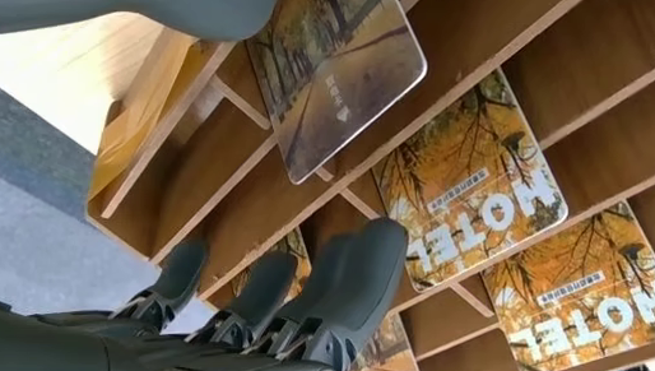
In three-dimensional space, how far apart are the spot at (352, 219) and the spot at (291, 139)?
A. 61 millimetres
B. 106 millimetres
A. 61 millimetres
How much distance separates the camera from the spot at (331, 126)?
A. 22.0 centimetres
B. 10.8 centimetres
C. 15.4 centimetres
C. 15.4 centimetres
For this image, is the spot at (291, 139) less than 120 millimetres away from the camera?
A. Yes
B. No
B. No
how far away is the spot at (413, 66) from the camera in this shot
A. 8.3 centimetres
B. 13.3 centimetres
B. 13.3 centimetres
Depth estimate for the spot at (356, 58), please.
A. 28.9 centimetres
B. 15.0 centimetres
B. 15.0 centimetres
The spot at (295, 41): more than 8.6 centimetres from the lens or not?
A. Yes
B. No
A. Yes
